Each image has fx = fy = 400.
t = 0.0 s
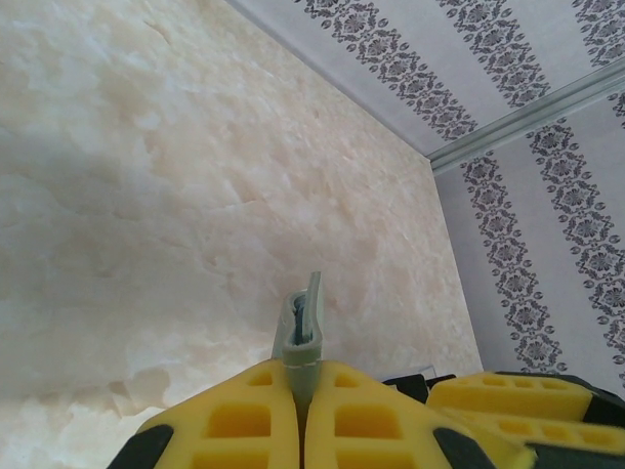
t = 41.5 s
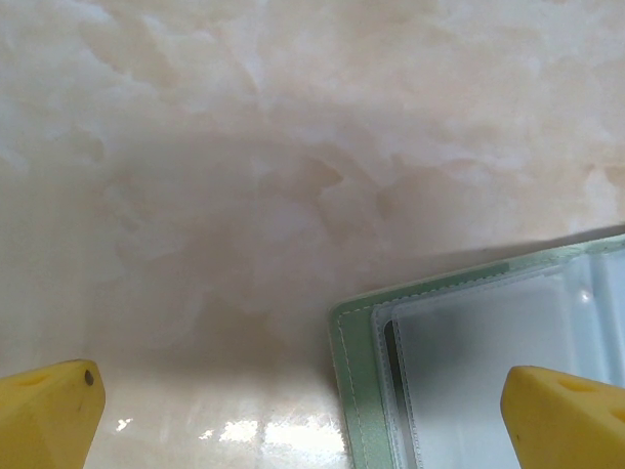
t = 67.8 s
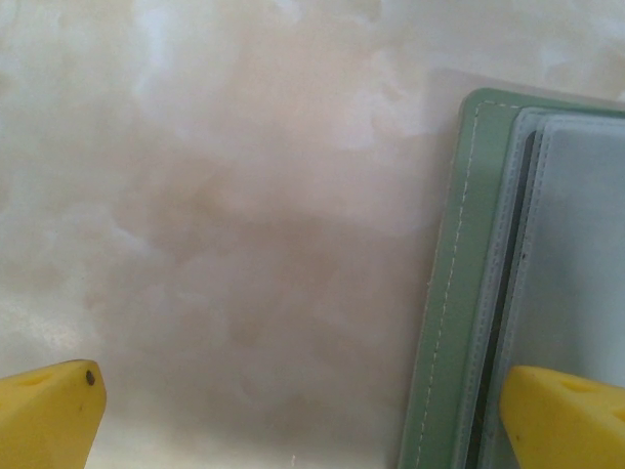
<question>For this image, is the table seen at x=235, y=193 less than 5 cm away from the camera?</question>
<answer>no</answer>
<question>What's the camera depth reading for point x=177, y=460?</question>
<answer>about 10.6 cm</answer>
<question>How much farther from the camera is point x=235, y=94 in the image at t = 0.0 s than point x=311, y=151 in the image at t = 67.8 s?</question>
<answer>31.1 cm</answer>
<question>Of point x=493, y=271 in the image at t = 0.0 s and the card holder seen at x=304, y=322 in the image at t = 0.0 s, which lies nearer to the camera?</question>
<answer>the card holder seen at x=304, y=322 in the image at t = 0.0 s</answer>
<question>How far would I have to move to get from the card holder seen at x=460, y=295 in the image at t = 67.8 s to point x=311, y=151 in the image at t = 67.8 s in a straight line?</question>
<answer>about 5.2 cm</answer>
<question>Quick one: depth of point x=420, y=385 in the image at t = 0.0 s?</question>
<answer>about 34.0 cm</answer>
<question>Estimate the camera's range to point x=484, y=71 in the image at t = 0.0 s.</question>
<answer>about 67.9 cm</answer>
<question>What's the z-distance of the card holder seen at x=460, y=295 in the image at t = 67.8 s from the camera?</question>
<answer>about 10.0 cm</answer>
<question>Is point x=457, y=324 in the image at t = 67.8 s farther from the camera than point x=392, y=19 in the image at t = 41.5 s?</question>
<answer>no</answer>
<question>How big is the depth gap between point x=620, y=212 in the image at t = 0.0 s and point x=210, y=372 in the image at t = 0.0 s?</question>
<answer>about 37.1 cm</answer>
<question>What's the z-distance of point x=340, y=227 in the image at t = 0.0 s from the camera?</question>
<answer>about 48.3 cm</answer>
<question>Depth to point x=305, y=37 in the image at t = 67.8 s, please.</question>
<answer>about 10.7 cm</answer>
